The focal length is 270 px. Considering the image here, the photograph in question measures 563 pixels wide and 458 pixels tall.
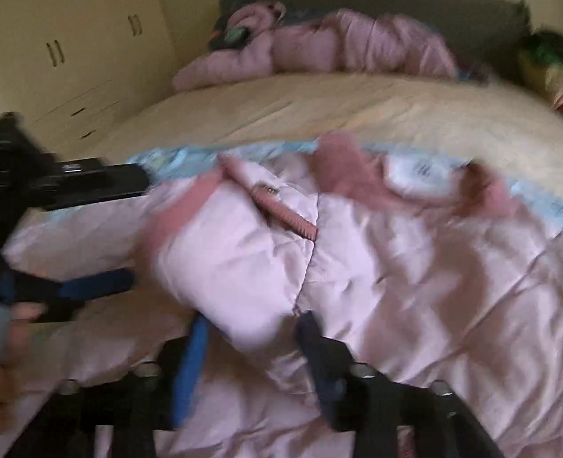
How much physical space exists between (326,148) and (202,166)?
22.2 centimetres

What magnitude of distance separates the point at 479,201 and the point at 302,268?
0.216 meters

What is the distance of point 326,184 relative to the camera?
265 millimetres

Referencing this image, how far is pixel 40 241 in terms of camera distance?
0.297 meters

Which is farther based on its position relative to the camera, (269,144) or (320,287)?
(269,144)

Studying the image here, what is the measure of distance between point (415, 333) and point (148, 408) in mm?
127

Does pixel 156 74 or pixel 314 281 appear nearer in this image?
pixel 314 281

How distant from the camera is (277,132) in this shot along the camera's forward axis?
51.9cm

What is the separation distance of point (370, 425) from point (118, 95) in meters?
2.438

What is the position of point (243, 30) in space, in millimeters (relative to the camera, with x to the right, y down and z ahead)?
(-159, -1013, 1111)

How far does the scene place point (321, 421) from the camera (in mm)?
122

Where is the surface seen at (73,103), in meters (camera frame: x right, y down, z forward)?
(-1.468, -0.969, 1.406)

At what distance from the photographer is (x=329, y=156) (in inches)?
11.23

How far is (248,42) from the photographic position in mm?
1117

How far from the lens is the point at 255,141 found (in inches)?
19.68

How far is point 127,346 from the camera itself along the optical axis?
6.67 inches

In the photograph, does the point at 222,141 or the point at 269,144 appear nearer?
the point at 269,144

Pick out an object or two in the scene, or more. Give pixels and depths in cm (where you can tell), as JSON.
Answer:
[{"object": "cream bed", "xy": [300, 105], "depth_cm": 66.2}, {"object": "jacket", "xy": [455, 305]}, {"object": "cupboard", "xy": [33, 60]}]
